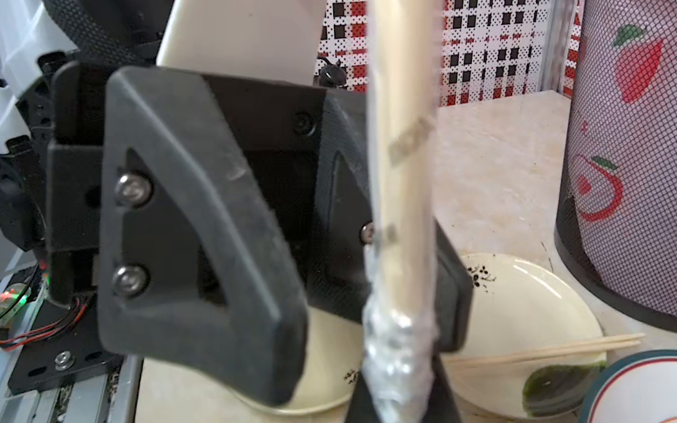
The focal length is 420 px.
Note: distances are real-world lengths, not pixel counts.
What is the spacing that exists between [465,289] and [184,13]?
0.318ft

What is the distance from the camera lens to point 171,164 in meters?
0.09

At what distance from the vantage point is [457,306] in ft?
0.31

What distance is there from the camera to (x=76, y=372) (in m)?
0.36

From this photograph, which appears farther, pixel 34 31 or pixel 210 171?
pixel 34 31

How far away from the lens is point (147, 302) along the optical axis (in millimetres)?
112

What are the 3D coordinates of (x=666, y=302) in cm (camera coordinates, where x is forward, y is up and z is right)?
(33.6, -7.3, 28.1)

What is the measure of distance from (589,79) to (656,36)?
0.235ft

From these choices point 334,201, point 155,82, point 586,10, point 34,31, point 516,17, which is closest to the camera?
point 155,82

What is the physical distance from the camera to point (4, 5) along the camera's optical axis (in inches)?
9.21

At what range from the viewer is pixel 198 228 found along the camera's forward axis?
0.286ft

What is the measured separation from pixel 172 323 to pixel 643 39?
0.33 m

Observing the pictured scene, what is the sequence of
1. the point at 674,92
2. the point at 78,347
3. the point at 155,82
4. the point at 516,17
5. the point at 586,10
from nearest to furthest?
the point at 155,82 → the point at 674,92 → the point at 586,10 → the point at 78,347 → the point at 516,17

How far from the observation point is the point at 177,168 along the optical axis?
89mm

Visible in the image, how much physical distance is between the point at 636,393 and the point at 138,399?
1.178ft

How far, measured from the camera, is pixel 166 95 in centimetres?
9.8

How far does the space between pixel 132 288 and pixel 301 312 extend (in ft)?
0.19

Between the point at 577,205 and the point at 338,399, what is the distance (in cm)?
26.6

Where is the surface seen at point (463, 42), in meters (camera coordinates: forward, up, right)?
(0.742, 0.302, 0.241)

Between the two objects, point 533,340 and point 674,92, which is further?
point 533,340

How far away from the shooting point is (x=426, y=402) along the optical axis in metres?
0.08

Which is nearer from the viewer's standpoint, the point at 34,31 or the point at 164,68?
the point at 164,68

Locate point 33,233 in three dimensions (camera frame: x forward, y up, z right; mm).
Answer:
(349, -11, -221)
